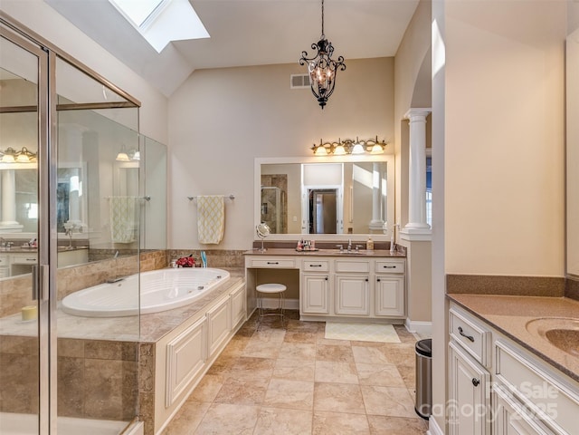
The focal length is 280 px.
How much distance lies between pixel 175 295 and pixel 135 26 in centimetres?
303

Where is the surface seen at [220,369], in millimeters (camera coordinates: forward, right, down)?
(2479, -606, 1326)

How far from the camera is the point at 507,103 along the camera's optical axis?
1.52 meters

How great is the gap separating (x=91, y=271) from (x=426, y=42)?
3.63 metres

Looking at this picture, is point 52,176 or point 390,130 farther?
point 390,130

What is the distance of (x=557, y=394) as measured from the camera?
85cm

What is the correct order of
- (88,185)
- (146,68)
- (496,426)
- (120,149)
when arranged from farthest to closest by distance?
(146,68), (120,149), (88,185), (496,426)

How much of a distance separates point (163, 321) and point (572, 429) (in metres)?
2.10

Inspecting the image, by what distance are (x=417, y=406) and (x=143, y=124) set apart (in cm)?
410

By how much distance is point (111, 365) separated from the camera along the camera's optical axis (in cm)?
175

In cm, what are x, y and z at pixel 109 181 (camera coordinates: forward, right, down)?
(263, -168, -33)

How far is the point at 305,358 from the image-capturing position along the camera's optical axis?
105 inches

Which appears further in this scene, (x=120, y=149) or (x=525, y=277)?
(x=120, y=149)

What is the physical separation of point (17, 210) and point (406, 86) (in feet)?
12.1

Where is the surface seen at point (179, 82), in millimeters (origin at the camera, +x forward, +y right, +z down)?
(4145, -1608, -1979)

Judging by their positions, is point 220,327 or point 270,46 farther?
point 270,46

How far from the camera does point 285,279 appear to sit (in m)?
4.10

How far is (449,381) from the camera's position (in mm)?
1547

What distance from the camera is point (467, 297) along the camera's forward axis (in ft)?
4.86

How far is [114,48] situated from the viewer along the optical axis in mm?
3043

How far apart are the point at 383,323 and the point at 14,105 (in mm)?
3826

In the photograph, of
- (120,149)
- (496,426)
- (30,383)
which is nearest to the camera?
(496,426)

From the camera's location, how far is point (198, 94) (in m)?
4.20
